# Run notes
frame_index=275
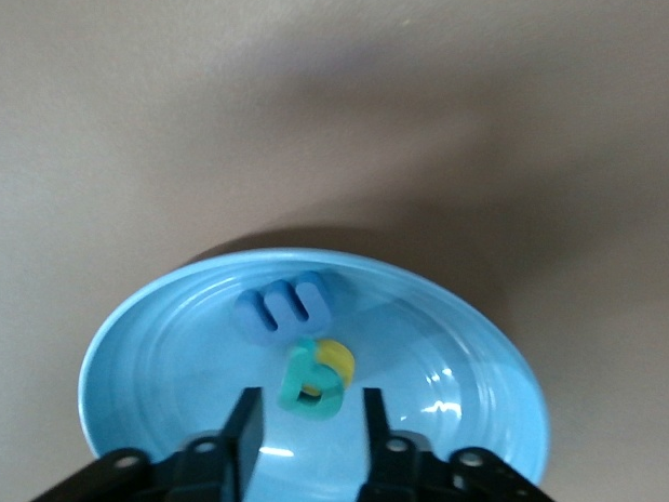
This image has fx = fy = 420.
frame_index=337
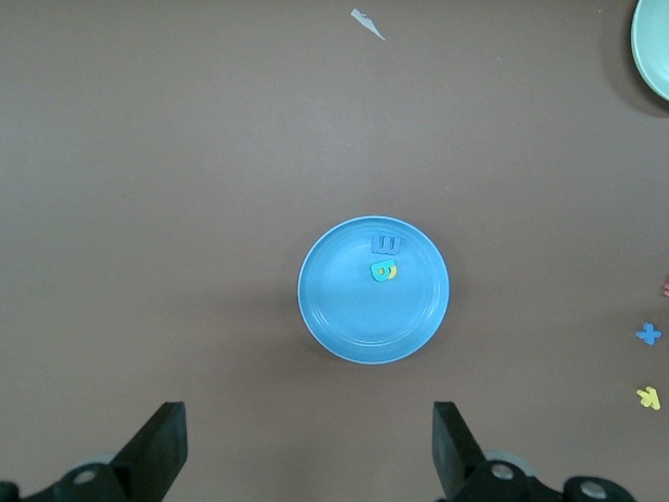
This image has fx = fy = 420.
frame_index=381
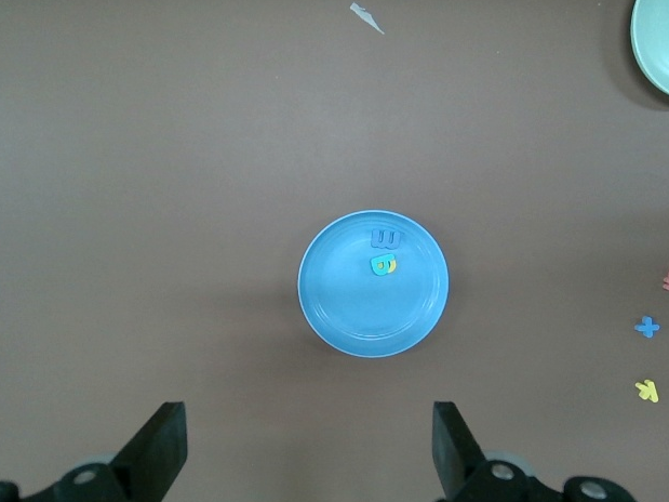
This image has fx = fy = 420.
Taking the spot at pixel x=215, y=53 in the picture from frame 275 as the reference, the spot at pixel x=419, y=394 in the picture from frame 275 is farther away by 1.9 inches.
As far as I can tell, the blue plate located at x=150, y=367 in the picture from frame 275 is 7.3 inches from the camera.
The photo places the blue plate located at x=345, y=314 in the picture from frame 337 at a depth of 22.4 inches.
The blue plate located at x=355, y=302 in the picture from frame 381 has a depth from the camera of 22.5 inches.
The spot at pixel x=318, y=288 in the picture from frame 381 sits 22.2 inches from the camera.
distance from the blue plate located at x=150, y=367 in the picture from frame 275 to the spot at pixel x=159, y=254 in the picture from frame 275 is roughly 2.1 inches
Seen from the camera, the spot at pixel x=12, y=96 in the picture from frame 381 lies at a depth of 21.5 inches.
